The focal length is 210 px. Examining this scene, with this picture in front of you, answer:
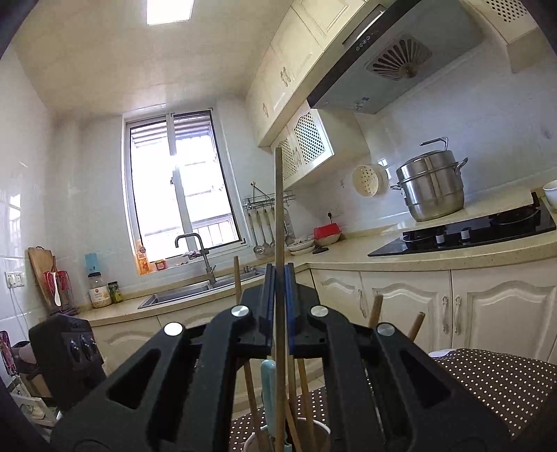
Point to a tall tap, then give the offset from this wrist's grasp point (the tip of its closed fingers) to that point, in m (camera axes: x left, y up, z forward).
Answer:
[205, 259], offset (0.502, -0.266, 1.245)

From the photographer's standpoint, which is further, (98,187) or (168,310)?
(98,187)

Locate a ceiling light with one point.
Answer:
(171, 10)

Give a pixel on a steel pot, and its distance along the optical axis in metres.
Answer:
[432,187], 0.639 metres

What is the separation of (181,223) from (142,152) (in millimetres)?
749

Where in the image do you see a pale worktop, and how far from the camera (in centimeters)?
[453, 254], 44.7 centimeters

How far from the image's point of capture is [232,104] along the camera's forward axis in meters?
1.808

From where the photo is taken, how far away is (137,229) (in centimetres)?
141.9

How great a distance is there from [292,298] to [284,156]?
5.476 feet

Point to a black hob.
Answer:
(469, 233)

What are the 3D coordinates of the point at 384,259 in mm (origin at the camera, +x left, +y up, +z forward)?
(-381, -160, 706)

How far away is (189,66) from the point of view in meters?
1.230

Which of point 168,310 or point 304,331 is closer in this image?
point 304,331

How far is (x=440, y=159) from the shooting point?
60.3 cm

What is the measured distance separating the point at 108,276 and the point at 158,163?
1.020 m

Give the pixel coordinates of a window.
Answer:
[181, 187]

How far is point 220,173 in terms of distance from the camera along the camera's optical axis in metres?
1.778

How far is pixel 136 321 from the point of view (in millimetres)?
770

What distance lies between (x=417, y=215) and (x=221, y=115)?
1737mm

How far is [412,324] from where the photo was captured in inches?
22.68

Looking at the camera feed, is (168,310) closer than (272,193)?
Yes

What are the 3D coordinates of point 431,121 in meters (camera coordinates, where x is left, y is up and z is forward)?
(-0.778, 0.480, 0.817)

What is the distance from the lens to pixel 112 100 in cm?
117.0
